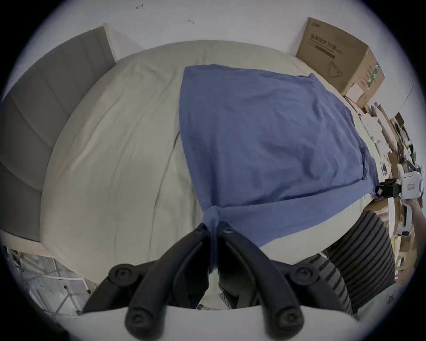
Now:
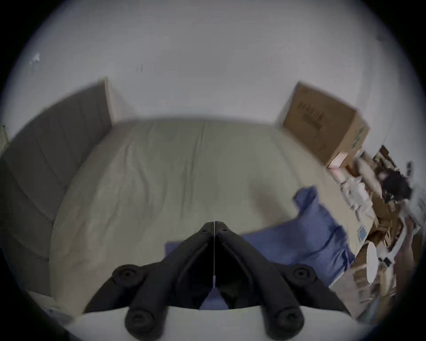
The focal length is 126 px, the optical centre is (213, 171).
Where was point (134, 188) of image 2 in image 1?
[140, 74]
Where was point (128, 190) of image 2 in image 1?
[134, 77]
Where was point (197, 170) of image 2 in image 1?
[208, 56]
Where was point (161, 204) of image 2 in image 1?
[169, 74]
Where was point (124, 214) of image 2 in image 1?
[127, 90]
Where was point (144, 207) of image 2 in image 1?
[150, 79]
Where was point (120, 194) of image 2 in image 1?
[125, 82]
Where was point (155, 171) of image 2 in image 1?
[163, 62]
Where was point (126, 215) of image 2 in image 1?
[129, 90]
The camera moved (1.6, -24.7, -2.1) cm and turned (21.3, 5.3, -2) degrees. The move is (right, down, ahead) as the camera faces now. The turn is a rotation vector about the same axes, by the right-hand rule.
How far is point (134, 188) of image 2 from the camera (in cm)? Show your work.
Match in image 1: (140, 74)
Lens distortion: too large to triangulate
Depth ≈ 36.1 cm
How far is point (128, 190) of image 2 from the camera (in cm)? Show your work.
Match in image 1: (134, 77)
Lens distortion: too large to triangulate
Depth ≈ 35.2 cm
